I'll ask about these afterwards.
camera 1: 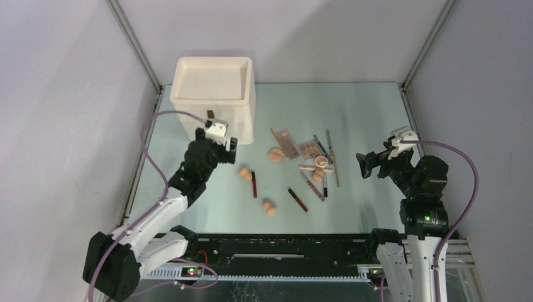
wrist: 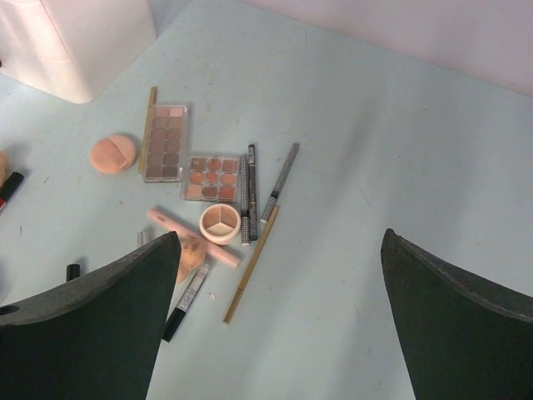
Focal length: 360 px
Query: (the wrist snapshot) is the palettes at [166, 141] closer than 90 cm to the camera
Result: yes
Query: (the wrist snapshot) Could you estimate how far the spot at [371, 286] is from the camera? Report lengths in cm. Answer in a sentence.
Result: The camera sees the spot at [371, 286] at a depth of 41.7 cm.
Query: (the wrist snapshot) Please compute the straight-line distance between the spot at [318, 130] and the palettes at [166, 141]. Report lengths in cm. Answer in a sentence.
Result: The straight-line distance between the spot at [318, 130] and the palettes at [166, 141] is 21.7 cm.
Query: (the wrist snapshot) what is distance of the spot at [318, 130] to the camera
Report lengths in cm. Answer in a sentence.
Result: The spot at [318, 130] appears at a camera distance of 52.7 cm.
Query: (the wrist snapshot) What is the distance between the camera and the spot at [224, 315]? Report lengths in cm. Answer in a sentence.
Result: Relative to the camera, the spot at [224, 315] sits at a depth of 39.5 cm.
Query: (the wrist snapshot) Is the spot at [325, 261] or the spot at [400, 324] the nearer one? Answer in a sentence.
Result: For the spot at [325, 261] versus the spot at [400, 324], closer to the camera is the spot at [400, 324].
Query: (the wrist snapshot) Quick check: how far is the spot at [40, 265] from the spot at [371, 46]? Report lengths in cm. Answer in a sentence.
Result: A string stretched from the spot at [40, 265] to the spot at [371, 46] would measure 59.8 cm.
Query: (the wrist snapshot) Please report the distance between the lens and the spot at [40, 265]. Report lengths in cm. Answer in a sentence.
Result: The distance from the camera to the spot at [40, 265] is 41.5 cm.
